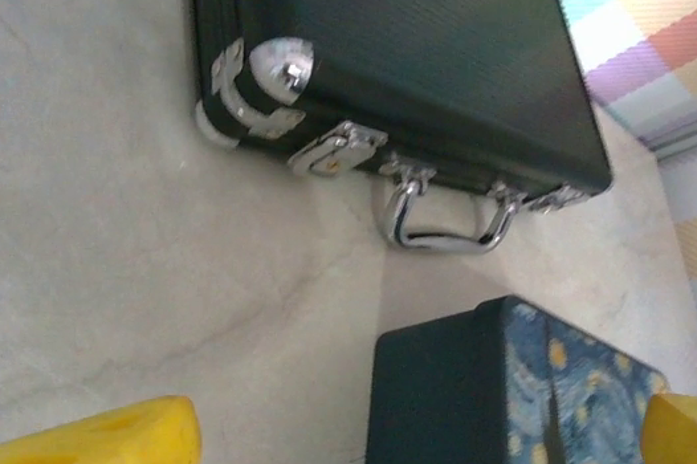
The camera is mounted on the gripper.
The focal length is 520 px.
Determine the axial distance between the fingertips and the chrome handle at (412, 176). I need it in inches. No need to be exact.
7
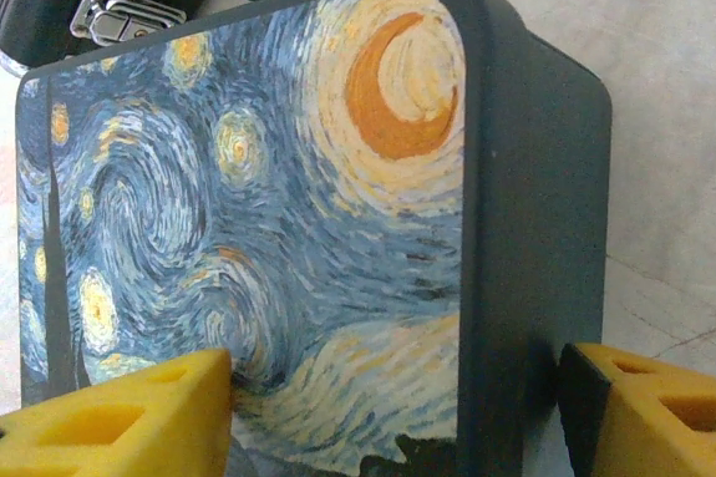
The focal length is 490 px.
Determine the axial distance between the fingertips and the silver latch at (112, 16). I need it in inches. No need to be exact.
5
